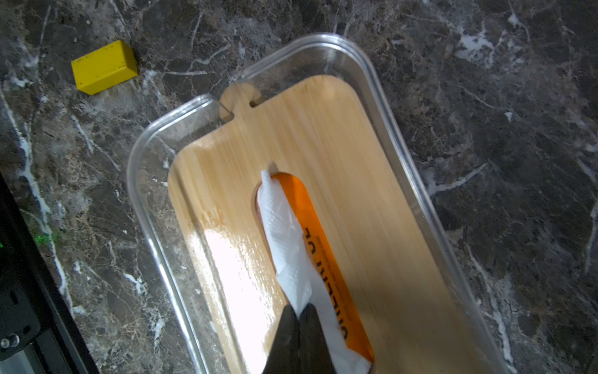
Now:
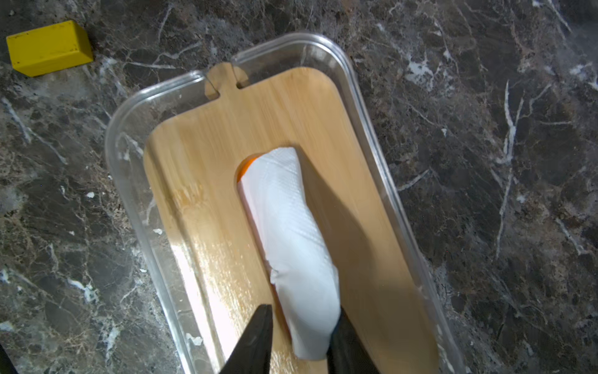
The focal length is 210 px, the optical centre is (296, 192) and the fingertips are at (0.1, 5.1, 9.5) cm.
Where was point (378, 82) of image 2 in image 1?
[421, 64]
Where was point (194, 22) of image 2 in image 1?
[223, 25]
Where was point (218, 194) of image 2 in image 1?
[236, 217]
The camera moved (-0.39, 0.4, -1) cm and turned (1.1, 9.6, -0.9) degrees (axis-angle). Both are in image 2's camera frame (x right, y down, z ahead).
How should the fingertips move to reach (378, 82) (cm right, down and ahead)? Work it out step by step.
In image 1: (421, 64)
Lens distortion: small
With the camera's turn undone = (421, 64) rotated by (-1.1, -9.6, 0.9) degrees = (378, 81)
Parallax in y = 81 - 82 = -1 px, too small to triangulate
Estimated depth ≈ 21.1 cm
Right of the camera ≈ 8.3 cm
Down from the camera ≈ -10.3 cm
Offset = (right, down, depth) - fingertips = (8.3, -10.3, 21.1) - (0.1, 5.1, 9.5) = (8.2, -15.4, 11.6) cm
Is that point where the fingertips would close? no
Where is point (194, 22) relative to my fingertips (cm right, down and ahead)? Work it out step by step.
In image 1: (223, 25)
Lens distortion: small
With the camera's turn undone = (223, 25) rotated by (-1.1, -9.6, 0.9) degrees = (185, 18)
Parallax in x = 185 - 194 = -9 px, too small to triangulate
Estimated depth ≈ 20.5 cm
Right of the camera ≈ -10.0 cm
Down from the camera ≈ -15.5 cm
Offset = (right, down, depth) - fingertips = (-10.0, -15.5, 20.5) - (0.1, 5.1, 9.5) = (-10.1, -20.6, 11.0) cm
Is that point where the fingertips would close? no
